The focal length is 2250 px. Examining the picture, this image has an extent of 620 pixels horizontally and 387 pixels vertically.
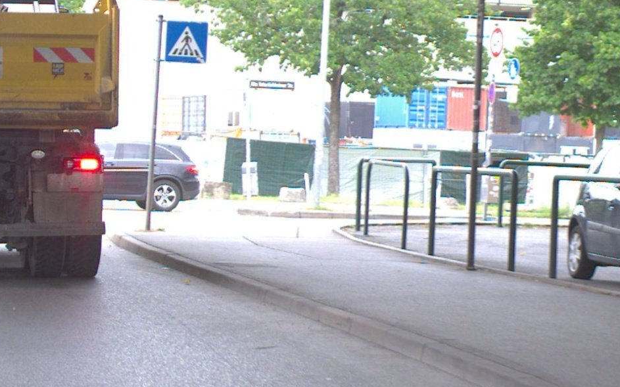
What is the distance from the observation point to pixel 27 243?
21703mm

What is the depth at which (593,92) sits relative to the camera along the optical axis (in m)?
65.3

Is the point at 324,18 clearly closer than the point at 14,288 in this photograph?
No

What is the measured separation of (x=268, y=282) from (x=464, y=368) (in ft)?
21.8

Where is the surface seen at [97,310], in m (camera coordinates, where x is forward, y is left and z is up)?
(18.61, 1.75, -0.96)

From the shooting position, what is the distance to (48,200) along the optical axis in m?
21.0

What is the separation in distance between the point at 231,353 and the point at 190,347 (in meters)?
0.52

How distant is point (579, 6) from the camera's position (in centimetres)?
6558

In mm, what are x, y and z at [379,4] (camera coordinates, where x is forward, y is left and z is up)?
(62122, -1902, 5164)

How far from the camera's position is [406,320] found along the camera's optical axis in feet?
54.3

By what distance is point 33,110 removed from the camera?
20.6 meters

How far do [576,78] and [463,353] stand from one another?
52.6m

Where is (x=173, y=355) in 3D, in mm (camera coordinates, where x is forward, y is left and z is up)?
(15019, 912, -1075)

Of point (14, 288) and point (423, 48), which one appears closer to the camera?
point (14, 288)

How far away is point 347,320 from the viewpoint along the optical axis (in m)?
17.0

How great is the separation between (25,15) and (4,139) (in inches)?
184

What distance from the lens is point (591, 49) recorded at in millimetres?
65422

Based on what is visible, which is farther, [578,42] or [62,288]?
[578,42]

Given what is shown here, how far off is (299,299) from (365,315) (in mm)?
1859

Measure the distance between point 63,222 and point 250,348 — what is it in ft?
20.4

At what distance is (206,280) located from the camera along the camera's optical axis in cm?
2218
